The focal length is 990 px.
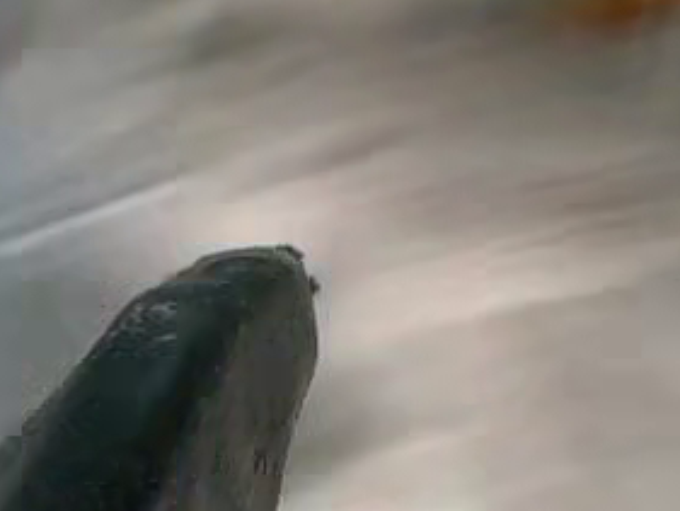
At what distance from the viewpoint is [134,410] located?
68 millimetres

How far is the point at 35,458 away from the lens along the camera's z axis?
0.065 metres

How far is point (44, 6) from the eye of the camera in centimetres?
92.9

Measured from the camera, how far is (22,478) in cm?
6.4

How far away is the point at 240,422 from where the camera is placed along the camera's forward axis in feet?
0.268

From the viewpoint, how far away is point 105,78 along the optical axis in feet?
3.299

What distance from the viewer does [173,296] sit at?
81 millimetres

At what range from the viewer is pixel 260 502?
0.091m
